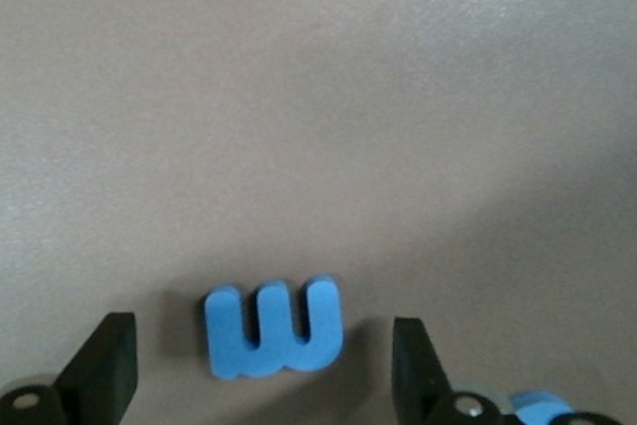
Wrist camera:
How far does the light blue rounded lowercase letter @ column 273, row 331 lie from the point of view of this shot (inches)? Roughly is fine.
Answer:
6 inches
